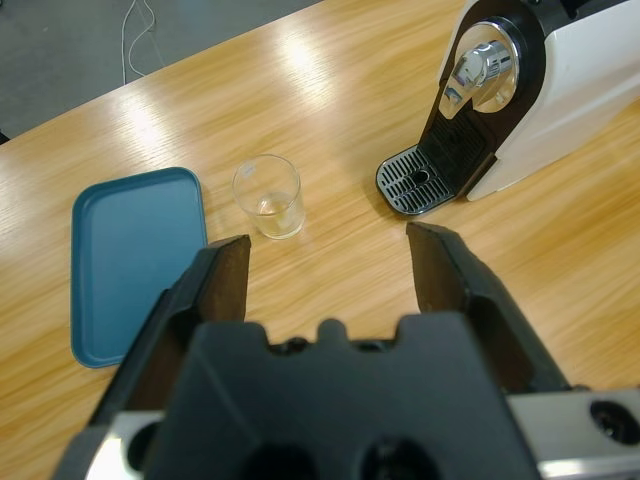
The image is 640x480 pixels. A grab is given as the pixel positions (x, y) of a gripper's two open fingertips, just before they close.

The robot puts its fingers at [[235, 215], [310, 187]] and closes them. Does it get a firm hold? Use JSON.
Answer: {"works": true}

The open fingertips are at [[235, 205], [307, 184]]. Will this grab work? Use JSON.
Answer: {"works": true}

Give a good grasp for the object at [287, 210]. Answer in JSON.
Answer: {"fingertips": [[233, 209], [306, 177]]}

